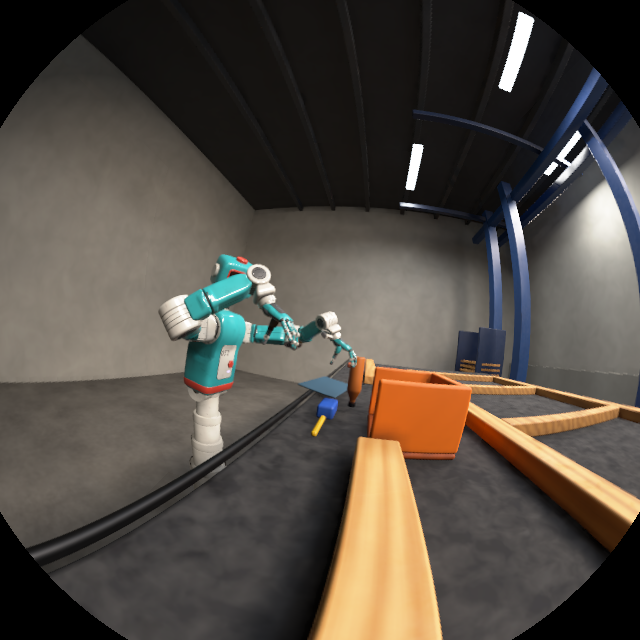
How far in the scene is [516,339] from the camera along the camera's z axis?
2.342 metres

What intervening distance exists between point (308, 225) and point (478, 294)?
4658mm

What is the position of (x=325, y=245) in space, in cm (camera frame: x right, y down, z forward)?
(13.7, -185.6, 539.2)

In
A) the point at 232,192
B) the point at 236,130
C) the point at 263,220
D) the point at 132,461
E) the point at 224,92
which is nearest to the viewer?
the point at 132,461

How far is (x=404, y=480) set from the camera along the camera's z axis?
0.913 feet

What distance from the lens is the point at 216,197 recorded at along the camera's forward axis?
4.280 metres

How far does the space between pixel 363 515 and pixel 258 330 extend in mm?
791

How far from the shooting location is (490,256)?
3.369 m

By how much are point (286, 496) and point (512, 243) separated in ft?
13.189

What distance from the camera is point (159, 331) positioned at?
3378 mm

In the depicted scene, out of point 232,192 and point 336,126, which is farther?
point 232,192

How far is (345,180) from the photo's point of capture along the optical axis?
4.307 meters

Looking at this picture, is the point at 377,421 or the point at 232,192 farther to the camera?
the point at 232,192

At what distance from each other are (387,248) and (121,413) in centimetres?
578.4

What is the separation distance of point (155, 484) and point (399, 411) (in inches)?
62.55

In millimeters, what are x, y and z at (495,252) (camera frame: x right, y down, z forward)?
(3407, -1310, 3296)

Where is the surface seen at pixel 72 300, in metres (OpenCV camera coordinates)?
(-3.269, -0.258, 1.651)

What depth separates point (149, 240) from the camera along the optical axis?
2.862 m

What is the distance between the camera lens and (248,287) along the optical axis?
47.9 centimetres

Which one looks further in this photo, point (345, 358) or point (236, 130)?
point (345, 358)

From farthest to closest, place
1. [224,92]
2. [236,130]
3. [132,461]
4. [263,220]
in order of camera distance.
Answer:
[263,220], [236,130], [224,92], [132,461]

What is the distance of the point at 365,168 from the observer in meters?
3.636

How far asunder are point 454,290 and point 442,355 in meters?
1.552
